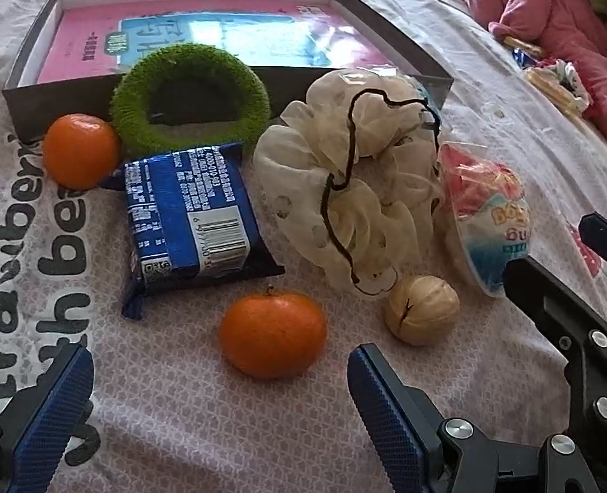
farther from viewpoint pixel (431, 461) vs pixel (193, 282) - pixel (193, 282)
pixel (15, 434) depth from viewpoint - 5.8 centimeters
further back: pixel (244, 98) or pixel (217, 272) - pixel (244, 98)
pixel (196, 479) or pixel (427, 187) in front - pixel (196, 479)
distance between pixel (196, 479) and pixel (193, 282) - 7.5 centimeters
